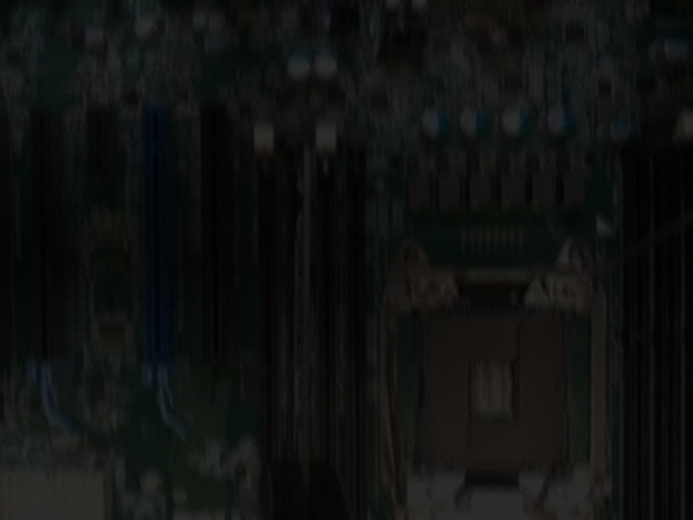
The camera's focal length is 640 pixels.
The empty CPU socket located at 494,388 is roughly 1.9 in across.
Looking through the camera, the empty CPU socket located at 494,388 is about 8.8 in away.
